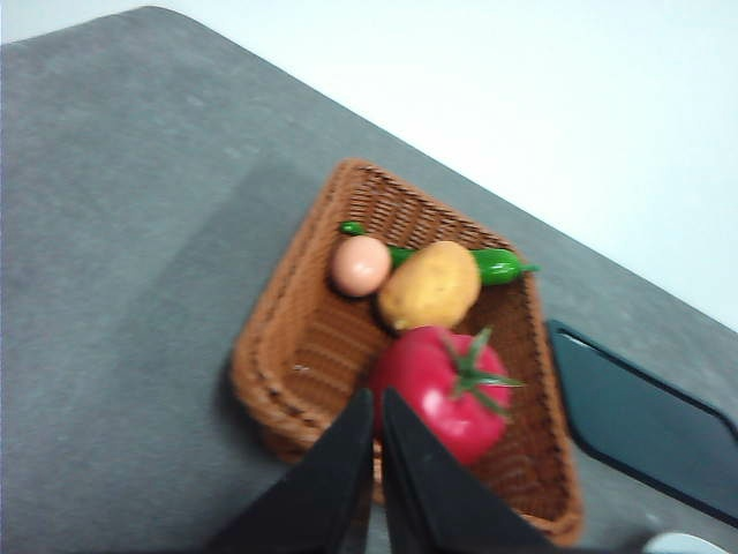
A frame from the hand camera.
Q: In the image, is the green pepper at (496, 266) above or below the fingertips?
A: above
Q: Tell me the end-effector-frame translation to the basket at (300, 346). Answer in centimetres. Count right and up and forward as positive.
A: [-4.9, -8.4, 18.7]
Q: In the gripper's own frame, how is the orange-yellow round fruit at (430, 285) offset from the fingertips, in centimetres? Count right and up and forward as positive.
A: [3.4, -5.7, 22.1]
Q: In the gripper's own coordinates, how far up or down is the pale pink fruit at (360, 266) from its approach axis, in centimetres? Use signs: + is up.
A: -4.9
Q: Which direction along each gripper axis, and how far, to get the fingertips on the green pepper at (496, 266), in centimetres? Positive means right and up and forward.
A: [9.8, -7.2, 30.7]
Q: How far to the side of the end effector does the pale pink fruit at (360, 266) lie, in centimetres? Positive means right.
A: -1.3
